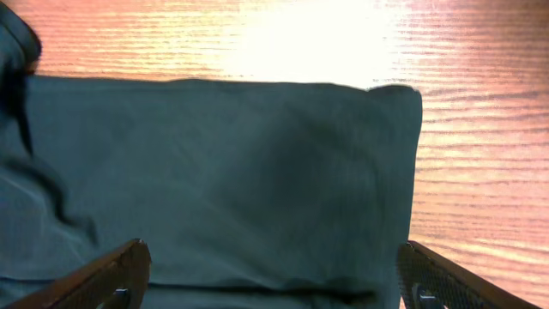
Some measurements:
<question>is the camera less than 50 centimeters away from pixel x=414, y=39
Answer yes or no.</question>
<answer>yes</answer>
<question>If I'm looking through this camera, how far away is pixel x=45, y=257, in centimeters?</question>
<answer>Roughly 29.7 centimeters from the viewpoint.</answer>
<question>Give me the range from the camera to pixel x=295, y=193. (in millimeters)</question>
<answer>Its depth is about 244 millimeters.</answer>
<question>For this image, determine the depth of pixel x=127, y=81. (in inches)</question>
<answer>Somewhere near 10.0 inches.</answer>
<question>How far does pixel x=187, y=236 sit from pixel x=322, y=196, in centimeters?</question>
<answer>That's roughly 13.4 centimeters.</answer>
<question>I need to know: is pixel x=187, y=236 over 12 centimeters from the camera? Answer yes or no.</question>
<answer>yes</answer>
